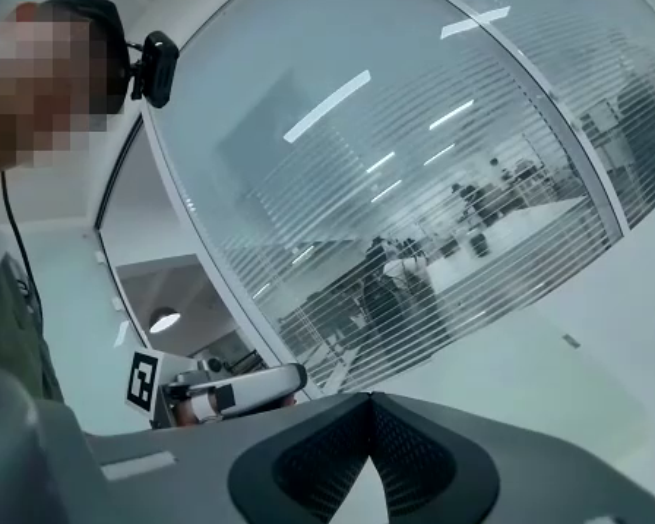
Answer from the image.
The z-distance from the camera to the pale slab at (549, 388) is 16.3 cm.
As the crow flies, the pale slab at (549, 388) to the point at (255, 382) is 34.2 cm.
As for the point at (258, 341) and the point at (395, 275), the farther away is the point at (258, 341).
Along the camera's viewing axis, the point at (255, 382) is 17.5 cm out.
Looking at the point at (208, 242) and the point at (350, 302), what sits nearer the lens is the point at (350, 302).
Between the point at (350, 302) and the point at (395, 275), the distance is 14.7 cm.
